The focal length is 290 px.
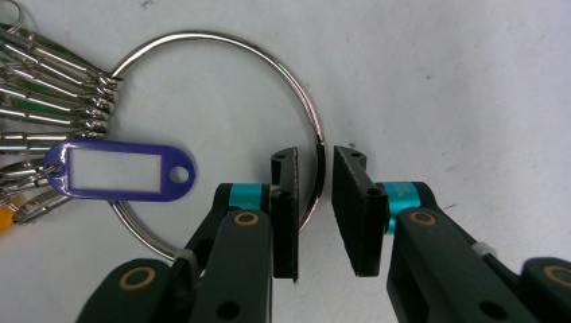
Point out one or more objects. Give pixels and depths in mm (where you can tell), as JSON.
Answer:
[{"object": "purple tag", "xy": [115, 168], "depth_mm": 103}, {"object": "ring", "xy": [202, 34]}]

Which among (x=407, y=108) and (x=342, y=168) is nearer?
(x=342, y=168)

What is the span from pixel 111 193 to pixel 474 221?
136 mm

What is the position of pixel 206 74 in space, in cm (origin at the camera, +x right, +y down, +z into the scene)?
(-2.7, -3.0, 10.2)

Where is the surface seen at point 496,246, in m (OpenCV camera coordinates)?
(0.083, 0.034, 0.114)

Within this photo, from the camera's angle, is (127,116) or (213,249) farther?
(127,116)

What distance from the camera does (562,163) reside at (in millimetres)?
107

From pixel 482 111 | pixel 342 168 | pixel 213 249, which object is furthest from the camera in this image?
pixel 482 111

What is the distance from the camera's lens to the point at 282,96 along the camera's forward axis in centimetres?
10.3

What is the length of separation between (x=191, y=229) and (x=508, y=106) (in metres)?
0.12

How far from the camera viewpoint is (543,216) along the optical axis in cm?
11.1

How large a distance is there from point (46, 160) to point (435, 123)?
134 mm

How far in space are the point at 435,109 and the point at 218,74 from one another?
7.7 cm

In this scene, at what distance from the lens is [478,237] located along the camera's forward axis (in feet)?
0.37

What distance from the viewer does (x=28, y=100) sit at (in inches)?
3.83

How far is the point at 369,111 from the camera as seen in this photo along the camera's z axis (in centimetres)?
10.4

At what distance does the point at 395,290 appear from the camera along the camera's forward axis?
0.07m

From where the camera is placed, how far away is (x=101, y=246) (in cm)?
11.7
